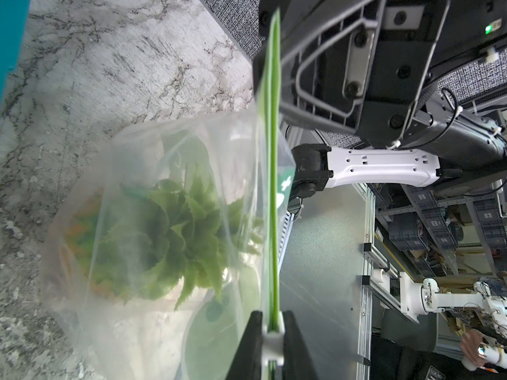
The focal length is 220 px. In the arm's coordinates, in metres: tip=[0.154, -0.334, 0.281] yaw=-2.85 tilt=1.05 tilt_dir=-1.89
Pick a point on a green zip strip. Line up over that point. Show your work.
Green zip strip: at (271, 80)
Where the gripper would land: (114, 292)
Gap right in the image ≈ -0.033 m (measured in the arm's xy plane; from this camera angle, the point appears right of the landing spot)
Gap up in the image ≈ 0.074 m
Image right, in the arm's axes = (cos(yaw), sin(yaw)) = (cos(-2.85), sin(-2.85)) = (-0.958, -0.287)
Image up, in the arm's axes = (-sin(yaw), cos(yaw)) = (0.287, -0.958)
Move = gap right × image right + gap up × image up = -0.033 × (-0.958, -0.287) + 0.074 × (0.287, -0.958) = (0.053, -0.061) m
Target = tip + move = (0.154, -0.334) + (0.053, -0.061) = (0.207, -0.395) m
Distance to move = √(0.053² + (-0.061)²) = 0.081 m
Already lined up (within 0.02 m)? 0.081 ≥ 0.02, so no
